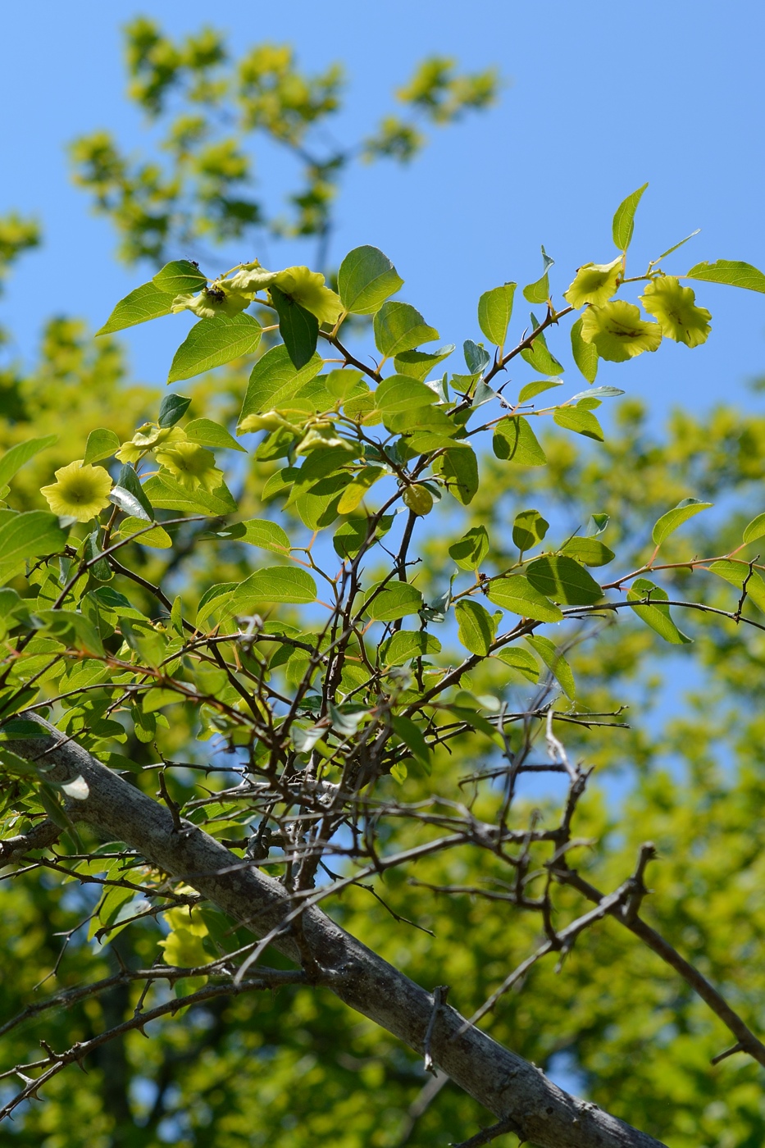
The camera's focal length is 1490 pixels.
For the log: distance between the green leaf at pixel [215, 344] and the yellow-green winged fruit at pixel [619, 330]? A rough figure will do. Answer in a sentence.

In the real scene, the green leaf at pixel [215, 344] and the yellow-green winged fruit at pixel [619, 330] are separated by 12 centimetres, point to point.

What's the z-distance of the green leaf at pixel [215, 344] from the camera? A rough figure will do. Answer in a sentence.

By my estimate, the green leaf at pixel [215, 344] is 45 centimetres from the camera.

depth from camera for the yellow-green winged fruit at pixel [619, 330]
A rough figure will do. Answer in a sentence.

The depth of the yellow-green winged fruit at pixel [619, 330] is 44 centimetres.

